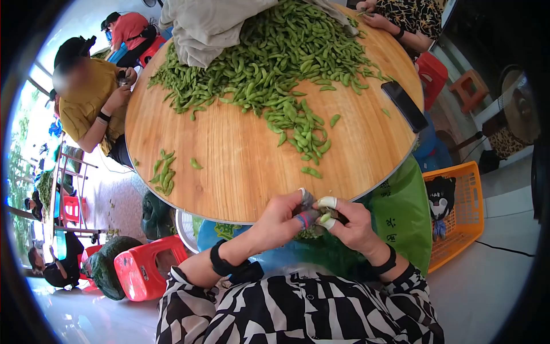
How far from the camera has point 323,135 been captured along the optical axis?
1.199 ft

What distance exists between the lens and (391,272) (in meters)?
0.257

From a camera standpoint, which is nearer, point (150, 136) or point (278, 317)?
point (278, 317)

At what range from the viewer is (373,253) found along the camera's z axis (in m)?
0.262

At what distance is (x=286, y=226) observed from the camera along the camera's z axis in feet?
0.789

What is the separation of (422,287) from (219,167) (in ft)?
1.712

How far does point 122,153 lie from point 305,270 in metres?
0.937

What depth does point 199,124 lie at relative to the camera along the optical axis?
405 millimetres

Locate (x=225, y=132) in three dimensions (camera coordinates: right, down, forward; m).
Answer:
(-0.121, -0.109, 0.392)

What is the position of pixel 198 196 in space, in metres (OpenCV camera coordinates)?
(-0.177, 0.038, 0.368)

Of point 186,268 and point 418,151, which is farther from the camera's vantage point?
point 418,151

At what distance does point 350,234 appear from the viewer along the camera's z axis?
0.815 feet

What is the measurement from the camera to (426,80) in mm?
877

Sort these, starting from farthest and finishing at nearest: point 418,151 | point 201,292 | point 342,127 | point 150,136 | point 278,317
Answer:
point 418,151, point 150,136, point 342,127, point 201,292, point 278,317

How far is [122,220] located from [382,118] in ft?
6.422

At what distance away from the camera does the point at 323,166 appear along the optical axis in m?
0.354

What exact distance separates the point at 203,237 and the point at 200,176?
0.175 m

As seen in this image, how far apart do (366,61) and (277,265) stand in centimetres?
59.3

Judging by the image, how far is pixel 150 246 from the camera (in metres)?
0.729

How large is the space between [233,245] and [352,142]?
1.046 ft

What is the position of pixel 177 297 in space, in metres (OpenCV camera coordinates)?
(-0.160, 0.191, 0.202)

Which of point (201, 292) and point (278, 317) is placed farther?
point (201, 292)

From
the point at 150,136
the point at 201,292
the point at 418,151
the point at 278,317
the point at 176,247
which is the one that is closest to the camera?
the point at 278,317
